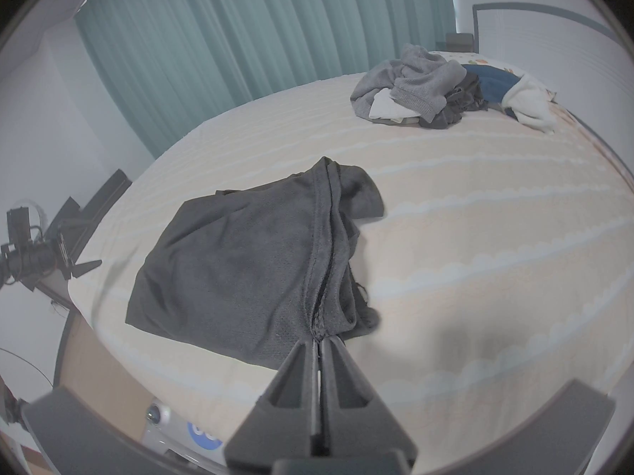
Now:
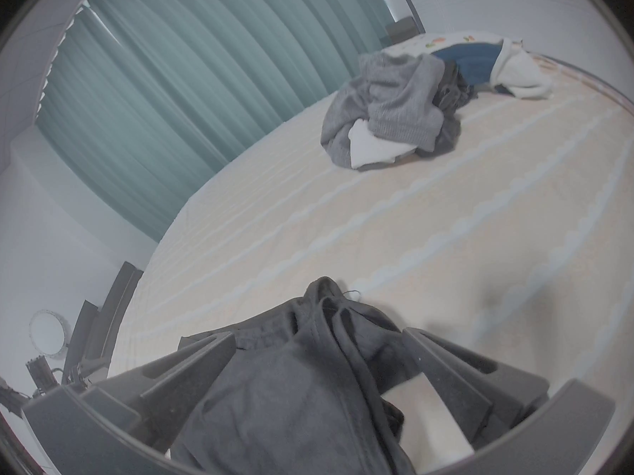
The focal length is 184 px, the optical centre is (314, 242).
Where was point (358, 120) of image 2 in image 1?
[385, 88]
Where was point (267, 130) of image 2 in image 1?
[301, 82]
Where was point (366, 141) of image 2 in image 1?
[385, 102]
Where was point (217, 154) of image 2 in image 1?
[245, 91]
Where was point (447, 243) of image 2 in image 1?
[417, 166]
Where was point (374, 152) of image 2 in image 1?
[388, 111]
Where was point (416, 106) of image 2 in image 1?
[428, 87]
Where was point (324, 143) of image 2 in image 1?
[353, 99]
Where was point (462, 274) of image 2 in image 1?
[422, 180]
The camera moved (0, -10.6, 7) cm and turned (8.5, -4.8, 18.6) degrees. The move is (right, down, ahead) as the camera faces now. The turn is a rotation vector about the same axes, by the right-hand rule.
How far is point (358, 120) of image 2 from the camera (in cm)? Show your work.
Same point in image 1: (385, 88)
Lens distortion: too large to triangulate
Estimated depth ≈ 26.0 cm
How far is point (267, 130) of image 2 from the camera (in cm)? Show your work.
Same point in image 1: (301, 82)
Lens distortion: too large to triangulate
Estimated depth ≈ 125.6 cm
